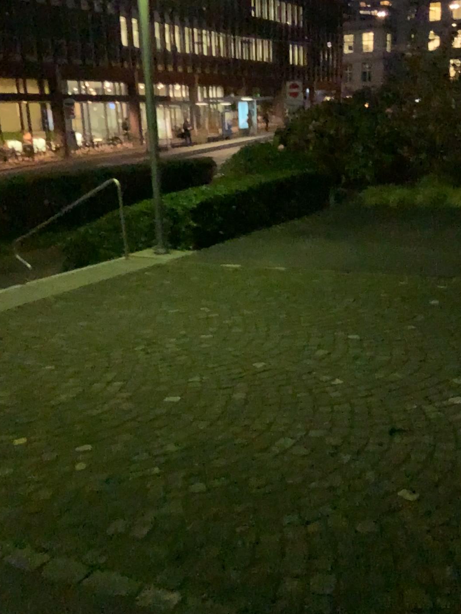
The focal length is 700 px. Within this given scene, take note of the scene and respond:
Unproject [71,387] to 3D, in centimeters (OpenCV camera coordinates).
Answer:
(-100, 51, 444)

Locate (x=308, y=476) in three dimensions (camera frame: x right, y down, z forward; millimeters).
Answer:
(352, 765, 3121)

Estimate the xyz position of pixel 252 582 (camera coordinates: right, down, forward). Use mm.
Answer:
(77, 960, 2407)

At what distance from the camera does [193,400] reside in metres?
4.10

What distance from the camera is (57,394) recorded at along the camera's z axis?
4.34 metres

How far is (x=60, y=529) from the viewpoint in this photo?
2825 millimetres

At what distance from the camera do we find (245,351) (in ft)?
16.2

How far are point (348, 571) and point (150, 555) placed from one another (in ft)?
2.42

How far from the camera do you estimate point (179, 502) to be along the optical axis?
2.97 meters

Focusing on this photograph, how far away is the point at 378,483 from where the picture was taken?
9.90 feet

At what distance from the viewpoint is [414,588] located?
2313 millimetres

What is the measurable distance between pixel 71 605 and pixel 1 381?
2563 mm

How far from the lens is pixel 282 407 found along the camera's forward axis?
12.9 feet

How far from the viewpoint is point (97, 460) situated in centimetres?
342
